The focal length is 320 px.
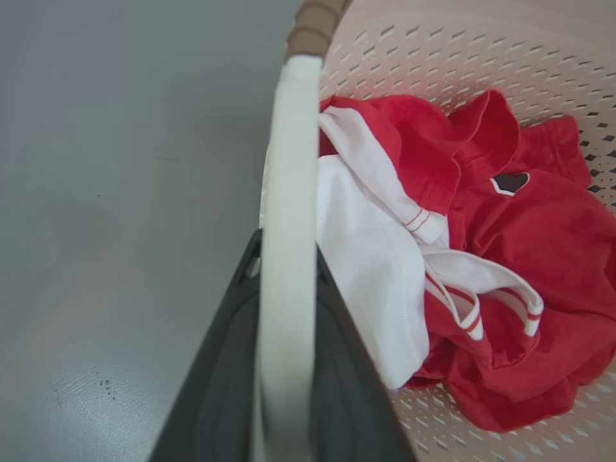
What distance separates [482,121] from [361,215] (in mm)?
126

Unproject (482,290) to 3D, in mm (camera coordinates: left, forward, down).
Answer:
(-92, 178, 32)

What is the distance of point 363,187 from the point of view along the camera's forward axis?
16.5cm

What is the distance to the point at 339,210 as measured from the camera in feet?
0.50

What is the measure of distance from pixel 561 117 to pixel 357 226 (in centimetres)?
19.9

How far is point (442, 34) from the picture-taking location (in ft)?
0.52

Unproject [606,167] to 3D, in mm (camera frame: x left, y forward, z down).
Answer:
(-210, 235, -45)

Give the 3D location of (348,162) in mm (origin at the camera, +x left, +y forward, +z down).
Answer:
(-20, 160, -35)

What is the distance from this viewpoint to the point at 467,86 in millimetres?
201

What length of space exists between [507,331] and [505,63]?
0.15 metres

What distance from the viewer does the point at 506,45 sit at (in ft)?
0.56

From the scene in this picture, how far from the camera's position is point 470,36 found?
0.530 ft

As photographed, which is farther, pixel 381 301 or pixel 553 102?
pixel 553 102

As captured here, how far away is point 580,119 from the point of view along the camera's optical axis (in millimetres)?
232

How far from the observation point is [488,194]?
22.7 centimetres

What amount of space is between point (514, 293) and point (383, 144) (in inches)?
4.07

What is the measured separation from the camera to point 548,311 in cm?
20.5

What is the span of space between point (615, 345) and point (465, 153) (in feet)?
0.47

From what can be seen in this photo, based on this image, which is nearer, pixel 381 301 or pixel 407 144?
pixel 381 301

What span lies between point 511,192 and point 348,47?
0.16 meters
